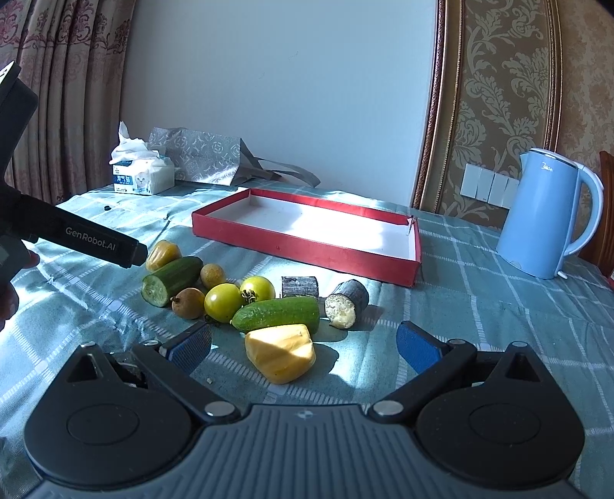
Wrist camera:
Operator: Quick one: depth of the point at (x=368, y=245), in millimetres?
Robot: About 428 mm.
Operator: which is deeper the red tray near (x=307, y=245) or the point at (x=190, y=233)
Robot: The point at (x=190, y=233).
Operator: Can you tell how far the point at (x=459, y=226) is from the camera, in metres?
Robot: About 0.593 m.
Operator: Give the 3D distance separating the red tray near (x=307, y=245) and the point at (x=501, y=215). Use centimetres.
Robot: About 65.0 cm.
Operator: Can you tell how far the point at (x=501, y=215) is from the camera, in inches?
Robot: About 26.4 in.
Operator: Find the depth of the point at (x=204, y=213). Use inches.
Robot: About 16.3 in.
